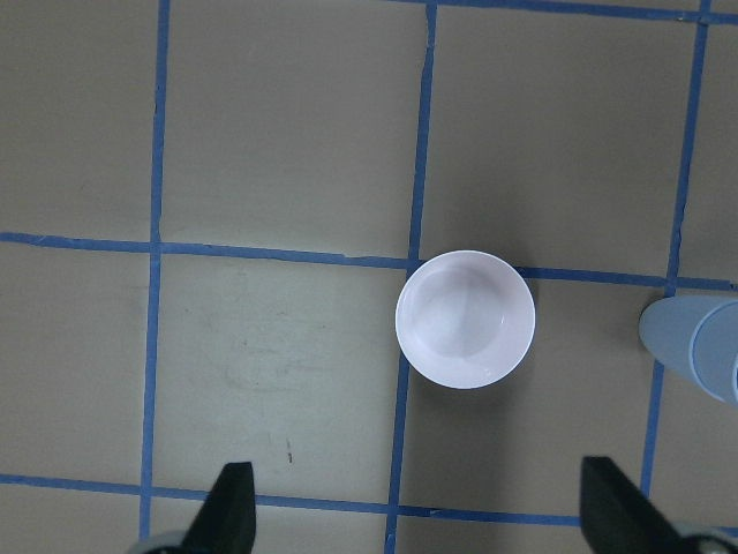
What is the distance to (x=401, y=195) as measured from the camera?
48.9cm

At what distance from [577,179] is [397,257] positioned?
0.585ft

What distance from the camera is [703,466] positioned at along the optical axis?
1.675ft

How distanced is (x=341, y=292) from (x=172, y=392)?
0.19 metres

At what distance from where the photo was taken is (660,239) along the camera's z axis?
0.49 meters

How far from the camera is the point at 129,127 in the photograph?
48.6cm

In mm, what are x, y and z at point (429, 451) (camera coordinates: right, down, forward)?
(55, 165, 511)

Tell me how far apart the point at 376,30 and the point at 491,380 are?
325 mm

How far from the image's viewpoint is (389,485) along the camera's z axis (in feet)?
1.69

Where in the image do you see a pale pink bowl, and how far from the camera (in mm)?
[465, 320], 498 mm

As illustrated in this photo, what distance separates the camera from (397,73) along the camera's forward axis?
18.88 inches

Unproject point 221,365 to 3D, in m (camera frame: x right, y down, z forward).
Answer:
(-0.142, 0.081, 0.505)

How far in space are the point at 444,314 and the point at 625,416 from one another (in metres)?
0.20

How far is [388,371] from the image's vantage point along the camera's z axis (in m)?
0.50

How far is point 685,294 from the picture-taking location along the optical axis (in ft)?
1.63
